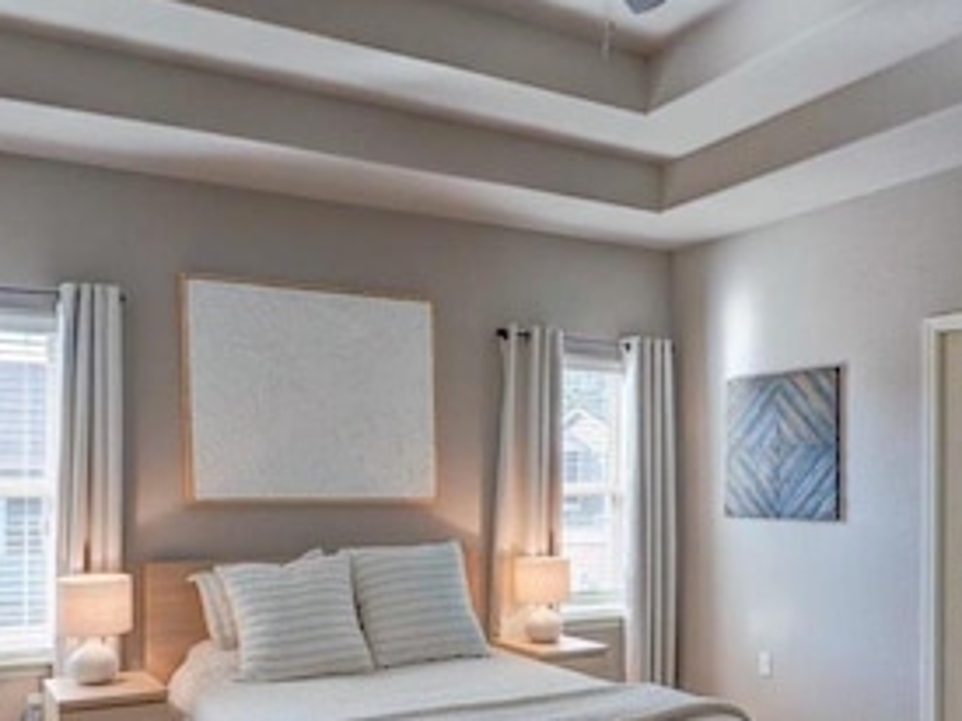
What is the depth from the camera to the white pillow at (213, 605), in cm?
411.5
